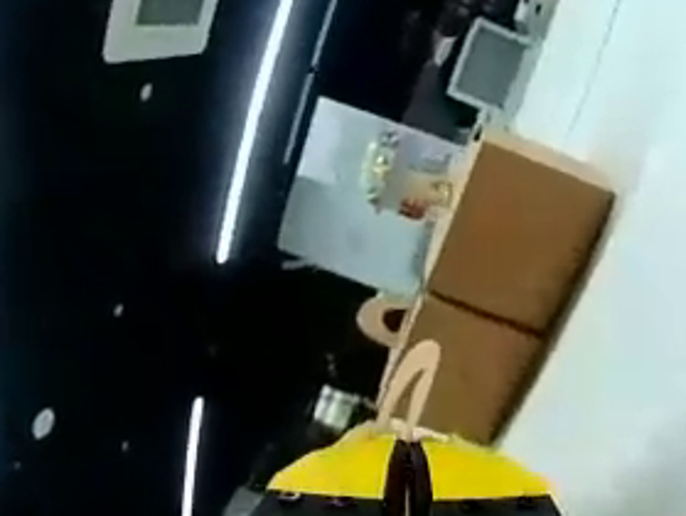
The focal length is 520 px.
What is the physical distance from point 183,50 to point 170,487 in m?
4.28

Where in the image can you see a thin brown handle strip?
(411,394)

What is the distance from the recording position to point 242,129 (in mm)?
3903

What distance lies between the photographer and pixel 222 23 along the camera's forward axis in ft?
9.78

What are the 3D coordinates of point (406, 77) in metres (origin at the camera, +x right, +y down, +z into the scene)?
(0.629, -1.824, 4.997)

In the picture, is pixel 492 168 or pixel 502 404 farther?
pixel 502 404

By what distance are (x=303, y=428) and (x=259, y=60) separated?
11.363 ft

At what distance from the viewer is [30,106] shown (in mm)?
1859

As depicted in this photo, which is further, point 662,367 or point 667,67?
point 667,67

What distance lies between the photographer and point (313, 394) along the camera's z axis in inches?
199.72

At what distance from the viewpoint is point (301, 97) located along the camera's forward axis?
16.583 ft

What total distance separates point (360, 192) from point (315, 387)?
80.32 inches

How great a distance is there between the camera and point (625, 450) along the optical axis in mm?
156

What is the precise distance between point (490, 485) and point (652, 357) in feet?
0.37

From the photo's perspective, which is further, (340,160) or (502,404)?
(340,160)

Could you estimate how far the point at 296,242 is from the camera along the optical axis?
18.492 ft

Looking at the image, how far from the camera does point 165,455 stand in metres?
4.65

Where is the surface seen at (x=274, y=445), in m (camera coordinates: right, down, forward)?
(-0.725, 1.911, 5.005)
